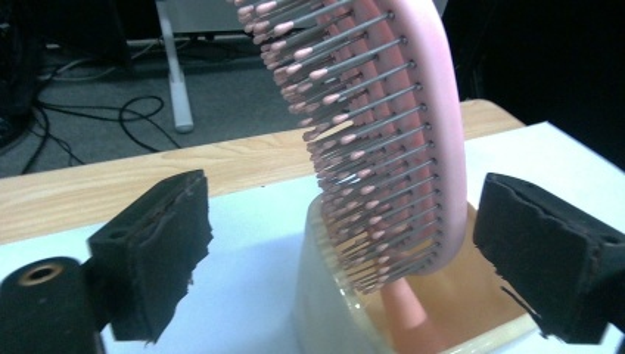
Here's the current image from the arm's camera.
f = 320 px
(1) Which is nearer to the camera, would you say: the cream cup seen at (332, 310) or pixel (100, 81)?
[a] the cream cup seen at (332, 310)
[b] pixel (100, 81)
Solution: a
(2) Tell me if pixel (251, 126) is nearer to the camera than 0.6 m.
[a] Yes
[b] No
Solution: b
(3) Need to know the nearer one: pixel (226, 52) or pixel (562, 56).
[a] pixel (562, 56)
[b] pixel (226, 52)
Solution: a
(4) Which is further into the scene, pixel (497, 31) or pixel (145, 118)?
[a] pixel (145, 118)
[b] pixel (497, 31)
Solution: a
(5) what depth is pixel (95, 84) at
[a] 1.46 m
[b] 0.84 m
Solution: a
